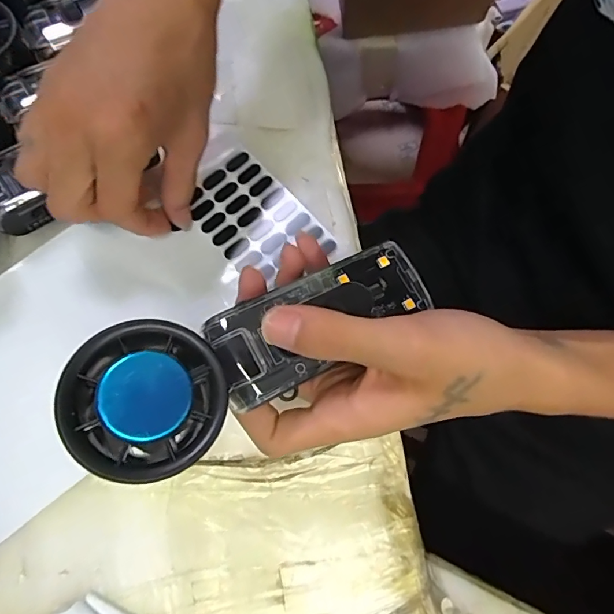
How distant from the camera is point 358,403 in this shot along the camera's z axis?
0.193m

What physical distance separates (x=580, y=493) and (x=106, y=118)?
52.1 cm

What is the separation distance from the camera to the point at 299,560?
231 millimetres

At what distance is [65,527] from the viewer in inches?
9.42

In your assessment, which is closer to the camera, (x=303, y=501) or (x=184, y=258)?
(x=303, y=501)

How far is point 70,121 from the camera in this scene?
0.214 metres

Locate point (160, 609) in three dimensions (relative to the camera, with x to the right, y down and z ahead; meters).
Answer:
(-0.072, 0.150, 0.225)

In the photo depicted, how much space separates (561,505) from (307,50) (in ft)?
1.586

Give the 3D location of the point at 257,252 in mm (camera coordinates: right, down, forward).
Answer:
(-31, -35, 288)

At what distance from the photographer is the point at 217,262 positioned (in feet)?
0.938

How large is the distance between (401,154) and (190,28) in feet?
3.366

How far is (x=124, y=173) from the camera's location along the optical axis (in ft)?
0.729

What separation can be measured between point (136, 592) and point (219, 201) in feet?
0.743

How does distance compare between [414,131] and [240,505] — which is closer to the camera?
[240,505]

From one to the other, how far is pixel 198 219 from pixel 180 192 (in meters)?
0.031

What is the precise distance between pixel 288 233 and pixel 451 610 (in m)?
0.228

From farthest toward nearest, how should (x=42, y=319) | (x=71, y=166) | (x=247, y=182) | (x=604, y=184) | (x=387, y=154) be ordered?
(x=387, y=154), (x=604, y=184), (x=247, y=182), (x=42, y=319), (x=71, y=166)

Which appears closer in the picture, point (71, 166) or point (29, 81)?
point (71, 166)

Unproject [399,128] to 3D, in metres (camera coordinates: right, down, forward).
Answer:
(0.238, -0.459, 1.172)

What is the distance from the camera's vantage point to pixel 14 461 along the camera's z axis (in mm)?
249

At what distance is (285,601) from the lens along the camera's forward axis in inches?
8.84

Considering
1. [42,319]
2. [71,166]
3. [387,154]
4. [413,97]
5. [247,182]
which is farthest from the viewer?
[387,154]

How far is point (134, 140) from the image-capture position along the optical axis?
21.3cm
